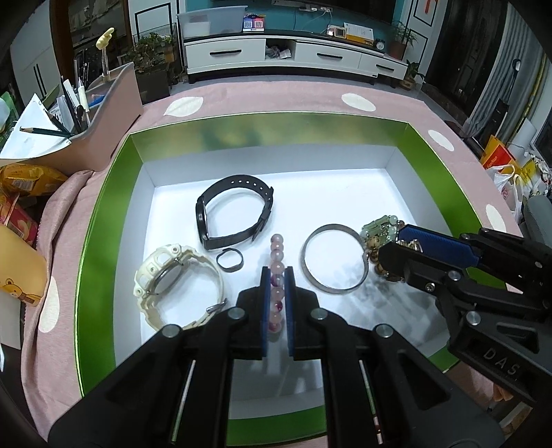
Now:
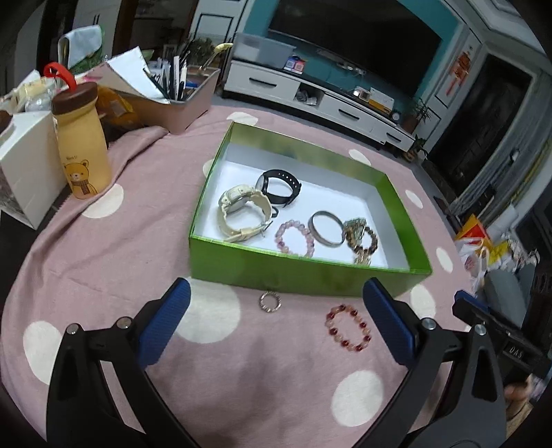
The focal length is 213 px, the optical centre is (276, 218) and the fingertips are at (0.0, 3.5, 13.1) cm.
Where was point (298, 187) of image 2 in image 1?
[270, 195]
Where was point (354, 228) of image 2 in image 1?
[382, 236]
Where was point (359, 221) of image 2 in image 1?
[387, 220]
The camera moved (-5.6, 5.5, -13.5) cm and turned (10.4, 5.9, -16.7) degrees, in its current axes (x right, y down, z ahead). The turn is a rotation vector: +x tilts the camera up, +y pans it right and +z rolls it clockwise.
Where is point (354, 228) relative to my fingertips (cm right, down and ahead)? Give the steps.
Match in image 1: (382, 236)
Lens distortion: small
With the camera's turn undone = (382, 236) rotated by (-10.4, -5.9, 16.7) degrees = (345, 301)
Disparity in y = 301 - 228 = 73 px
Pixels from centre = 301 - 218 = 83 px
Depth = (focal length * move down - pixels from centre * move ahead) / disparity = (213 * 5.5 - 83 * (-13.5)) / 73 = (1171.5 - (-1120.5)) / 73 = 2292 / 73 = 31.4 cm
Right of the camera ≈ 12.2 cm
Down from the camera ≈ 1.6 cm
Offset = (right, down, depth) - fingertips = (12.2, 1.6, 31.4) - (0.0, 3.5, 13.1) = (12.2, -1.9, 18.3) cm
Between the fingers? no
